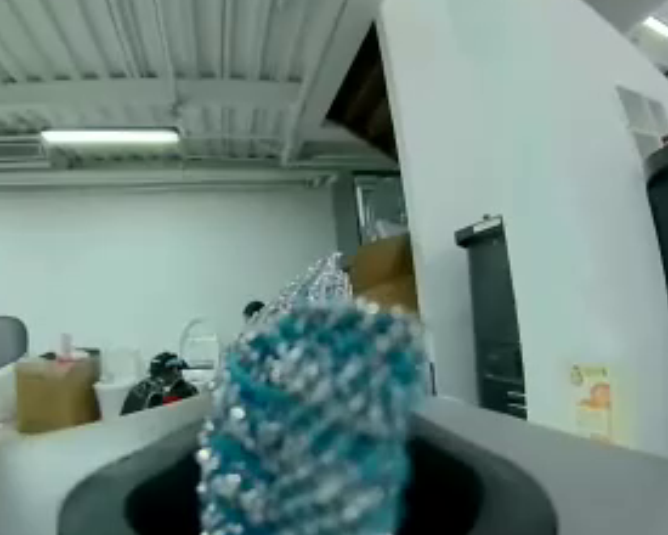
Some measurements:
**Question:** Report the depth value at the scrubber at x=302, y=472.
**Answer:** 0.07 metres

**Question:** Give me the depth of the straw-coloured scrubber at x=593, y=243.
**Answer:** This photo doesn't show any straw-coloured scrubber.

